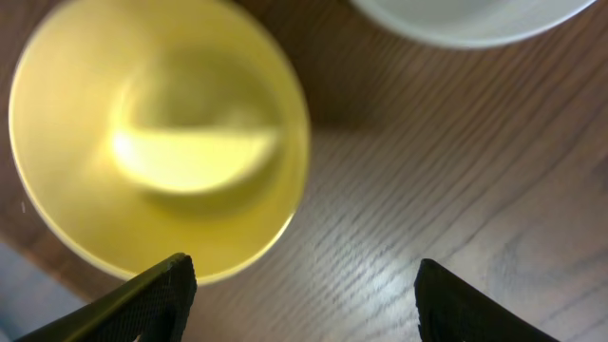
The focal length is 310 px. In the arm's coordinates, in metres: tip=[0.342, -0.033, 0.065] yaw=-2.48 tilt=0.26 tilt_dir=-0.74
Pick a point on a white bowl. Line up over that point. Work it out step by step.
White bowl: pixel (463, 24)
Going straight down, the gripper lands at: (308, 208)
Gap right in the picture ~ 0.074 m
Gap up in the picture ~ 0.095 m
Picture right, in the arm's axes = (cos(yaw), sin(yaw)) = (cos(-2.48), sin(-2.48)) = (-0.789, -0.614)
Picture up, in the arm's axes = (-sin(yaw), cos(yaw)) = (0.614, -0.789)
Move = gap right * picture right + gap up * picture up = 0.074 * (-0.789, -0.614) + 0.095 * (0.614, -0.789) = (0.000, -0.120) m
Goal = tip + move = (0.342, -0.033) + (0.000, -0.120) = (0.342, -0.153) m
Length of the move = sqrt(0.000**2 + (-0.120)**2) = 0.120 m
Already lined up (within 0.02 m)? 0.120 >= 0.02, so no
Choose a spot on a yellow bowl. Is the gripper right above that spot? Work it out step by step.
Yellow bowl: pixel (159, 119)
Going straight down, the gripper lands at: (308, 208)
Gap right in the picture ~ -0.080 m
Gap up in the picture ~ 0.048 m
Picture right, in the arm's axes = (cos(yaw), sin(yaw)) = (cos(-2.48), sin(-2.48)) = (-0.789, -0.614)
Picture up, in the arm's axes = (-sin(yaw), cos(yaw)) = (0.614, -0.789)
Move = gap right * picture right + gap up * picture up = -0.080 * (-0.789, -0.614) + 0.048 * (0.614, -0.789) = (0.093, 0.011) m
Goal = tip + move = (0.342, -0.033) + (0.093, 0.011) = (0.435, -0.022) m
Length of the move = sqrt(0.093**2 + 0.011**2) = 0.094 m
Lined up (within 0.02 m)? 0.094 >= 0.02, so no
